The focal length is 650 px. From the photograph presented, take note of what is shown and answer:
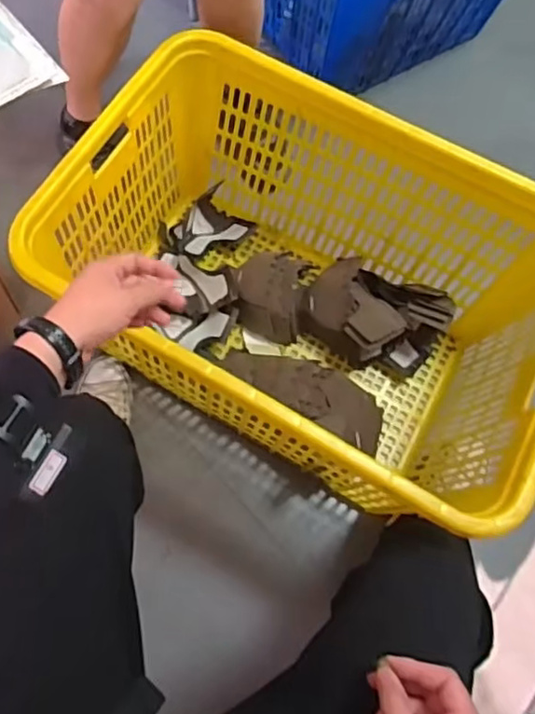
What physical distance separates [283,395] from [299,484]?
0.572 ft

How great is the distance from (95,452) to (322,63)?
3.731 feet

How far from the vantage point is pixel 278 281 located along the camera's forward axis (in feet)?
3.94

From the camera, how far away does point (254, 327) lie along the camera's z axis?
1238 mm

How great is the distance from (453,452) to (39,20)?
1.18 meters

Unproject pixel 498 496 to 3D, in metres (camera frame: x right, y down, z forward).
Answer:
(0.277, 0.166, 0.863)

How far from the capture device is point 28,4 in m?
1.27

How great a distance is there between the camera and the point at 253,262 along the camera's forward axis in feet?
4.11

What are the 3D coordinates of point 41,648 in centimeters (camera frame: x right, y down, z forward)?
(-19.1, 24.1, 54.6)

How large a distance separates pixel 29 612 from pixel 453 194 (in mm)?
857

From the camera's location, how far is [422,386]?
4.215 feet

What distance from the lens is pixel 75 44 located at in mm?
1023

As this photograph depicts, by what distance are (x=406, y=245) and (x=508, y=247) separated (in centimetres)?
18.2

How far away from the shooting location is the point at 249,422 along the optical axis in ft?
3.36

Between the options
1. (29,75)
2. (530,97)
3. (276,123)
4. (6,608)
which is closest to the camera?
(6,608)

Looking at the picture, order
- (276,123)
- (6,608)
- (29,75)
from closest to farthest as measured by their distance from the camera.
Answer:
(6,608) < (29,75) < (276,123)

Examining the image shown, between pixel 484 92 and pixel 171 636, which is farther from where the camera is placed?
pixel 484 92

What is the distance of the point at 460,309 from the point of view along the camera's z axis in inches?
49.70

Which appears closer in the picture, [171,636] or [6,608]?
[6,608]

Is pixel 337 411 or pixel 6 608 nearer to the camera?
pixel 6 608

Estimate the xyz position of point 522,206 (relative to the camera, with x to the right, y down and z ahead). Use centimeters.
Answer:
(37.8, -23.2, 102.1)

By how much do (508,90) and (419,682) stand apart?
1653mm

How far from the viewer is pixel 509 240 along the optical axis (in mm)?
1080
